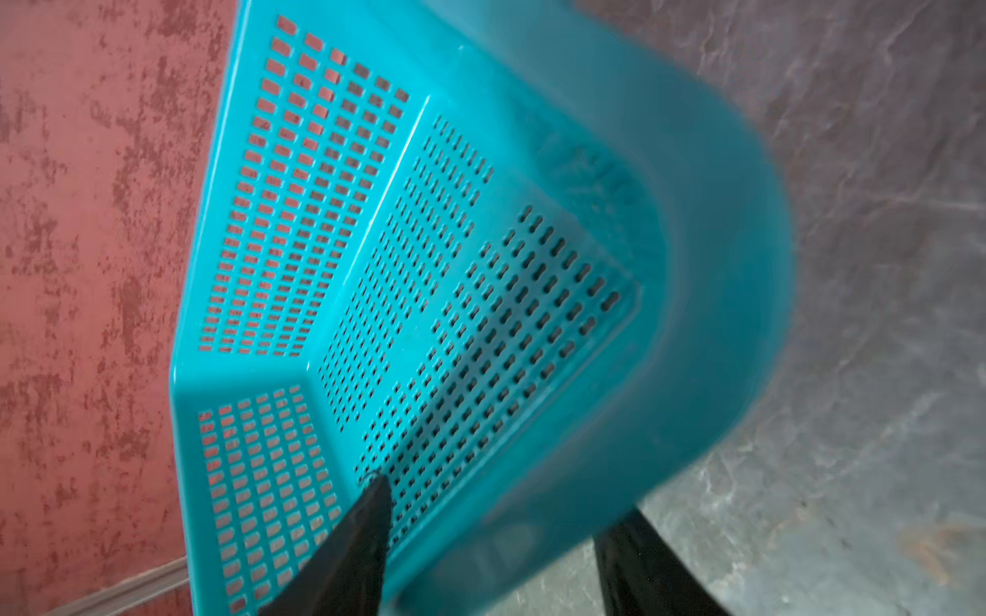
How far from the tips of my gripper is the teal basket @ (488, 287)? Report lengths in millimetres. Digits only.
116
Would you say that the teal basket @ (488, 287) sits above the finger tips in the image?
yes
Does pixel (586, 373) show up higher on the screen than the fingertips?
yes
